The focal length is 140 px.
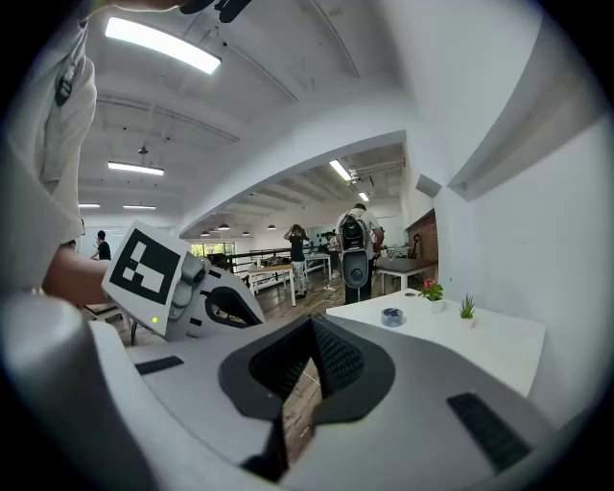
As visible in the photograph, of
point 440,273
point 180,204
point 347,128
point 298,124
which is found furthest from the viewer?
point 180,204

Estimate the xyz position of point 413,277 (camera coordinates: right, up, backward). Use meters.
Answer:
(2.734, -0.903, -3.297)

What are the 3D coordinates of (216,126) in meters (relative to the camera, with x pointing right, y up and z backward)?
(-1.751, 2.199, -1.996)

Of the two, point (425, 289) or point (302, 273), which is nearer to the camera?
point (425, 289)

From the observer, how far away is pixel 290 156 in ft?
5.811

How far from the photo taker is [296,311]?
2.319 meters

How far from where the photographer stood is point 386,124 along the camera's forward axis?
3.703ft

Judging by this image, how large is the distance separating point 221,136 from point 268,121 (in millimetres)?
1065

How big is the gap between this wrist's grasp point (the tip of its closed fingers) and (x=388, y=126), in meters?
1.789

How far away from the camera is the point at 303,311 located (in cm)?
230.7

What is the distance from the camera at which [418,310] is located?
1.841ft

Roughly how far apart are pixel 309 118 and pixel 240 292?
2.225 m

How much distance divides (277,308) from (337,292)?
1.368 meters

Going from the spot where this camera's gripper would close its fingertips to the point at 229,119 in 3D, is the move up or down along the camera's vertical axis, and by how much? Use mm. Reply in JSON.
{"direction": "up", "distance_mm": 2291}

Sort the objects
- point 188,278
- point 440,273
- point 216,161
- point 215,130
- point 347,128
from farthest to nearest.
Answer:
1. point 216,161
2. point 215,130
3. point 347,128
4. point 440,273
5. point 188,278

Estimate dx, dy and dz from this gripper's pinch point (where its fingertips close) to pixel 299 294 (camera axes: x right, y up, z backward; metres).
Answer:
(-0.207, -1.040, -2.868)

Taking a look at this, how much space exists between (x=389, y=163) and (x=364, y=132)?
7.157 feet

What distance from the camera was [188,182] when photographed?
375.9cm

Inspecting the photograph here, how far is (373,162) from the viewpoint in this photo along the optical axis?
3.338 metres

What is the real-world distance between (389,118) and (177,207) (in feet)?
21.847

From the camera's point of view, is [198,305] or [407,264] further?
[407,264]

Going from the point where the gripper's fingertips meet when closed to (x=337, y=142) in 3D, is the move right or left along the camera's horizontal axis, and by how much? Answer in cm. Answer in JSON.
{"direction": "right", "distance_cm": 31.2}

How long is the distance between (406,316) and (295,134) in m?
2.249

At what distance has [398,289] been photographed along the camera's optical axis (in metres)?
2.806

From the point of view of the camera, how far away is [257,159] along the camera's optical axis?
212.2cm

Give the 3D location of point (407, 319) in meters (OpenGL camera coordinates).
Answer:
(0.415, -0.327, -0.511)
